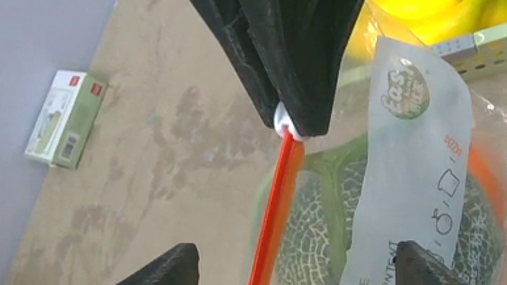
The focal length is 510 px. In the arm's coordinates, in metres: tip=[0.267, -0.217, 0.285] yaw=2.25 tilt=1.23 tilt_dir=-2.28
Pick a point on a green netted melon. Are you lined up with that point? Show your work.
Green netted melon: pixel (318, 233)
Spot straight below the gripper: (373, 283)
Offset right in the image ≈ -0.019 m
Offset up in the image ≈ 0.021 m
Image right, in the arm's axes = (cos(yaw), sin(yaw)) = (cos(2.25), sin(2.25)) = (-0.628, 0.778)
Image up, in the arm's axes = (-sin(yaw), cos(yaw)) = (-0.778, -0.628)
Move = offset right × image right + offset up × image up = -0.019 × (-0.628, 0.778) + 0.021 × (-0.778, -0.628) = (-0.004, -0.028) m
Target = tip + move = (0.267, -0.217) + (-0.004, -0.028) = (0.263, -0.245) m
Length of the move = √((-0.004)² + (-0.028)²) = 0.028 m
Lined up (within 0.02 m)? 0.028 ≥ 0.02, so no
